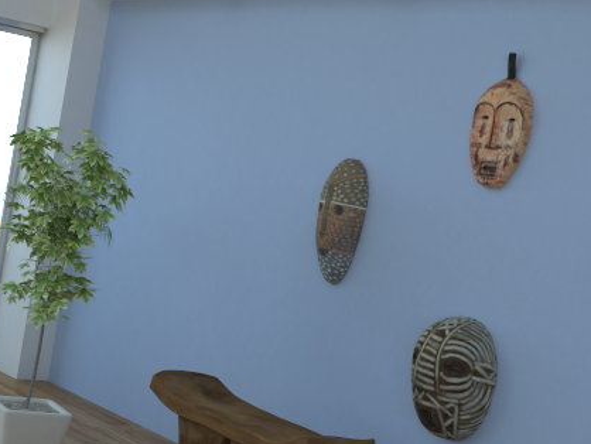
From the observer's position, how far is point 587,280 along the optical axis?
4.38m

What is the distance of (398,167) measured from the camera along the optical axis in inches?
203

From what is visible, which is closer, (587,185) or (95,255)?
(587,185)

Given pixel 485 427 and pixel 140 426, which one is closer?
pixel 485 427

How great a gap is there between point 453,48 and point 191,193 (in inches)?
69.8

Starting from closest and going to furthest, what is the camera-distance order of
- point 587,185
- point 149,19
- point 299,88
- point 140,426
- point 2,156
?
point 587,185, point 299,88, point 140,426, point 149,19, point 2,156

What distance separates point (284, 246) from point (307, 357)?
0.52m

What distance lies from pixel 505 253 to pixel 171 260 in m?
2.15

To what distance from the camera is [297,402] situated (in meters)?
5.45

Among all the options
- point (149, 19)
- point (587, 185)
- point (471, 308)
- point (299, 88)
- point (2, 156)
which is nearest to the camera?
point (587, 185)

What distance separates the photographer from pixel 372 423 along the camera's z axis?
509 centimetres

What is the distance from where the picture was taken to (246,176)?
5909mm

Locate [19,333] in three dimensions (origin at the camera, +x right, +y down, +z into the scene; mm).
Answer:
(-1565, 629, 7023)

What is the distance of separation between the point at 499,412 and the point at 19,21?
3862mm

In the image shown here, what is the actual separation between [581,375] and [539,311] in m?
0.28

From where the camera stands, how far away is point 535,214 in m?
4.58

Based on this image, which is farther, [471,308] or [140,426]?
[140,426]

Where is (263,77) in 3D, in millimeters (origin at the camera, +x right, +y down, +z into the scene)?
(-151, -683, 5900)

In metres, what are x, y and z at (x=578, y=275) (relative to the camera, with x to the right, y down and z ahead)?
(0.97, 0.18, 4.41)

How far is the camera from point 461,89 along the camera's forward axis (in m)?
4.93

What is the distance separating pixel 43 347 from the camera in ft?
23.2

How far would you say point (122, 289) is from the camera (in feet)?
21.7

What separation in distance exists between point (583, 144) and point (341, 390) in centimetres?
149
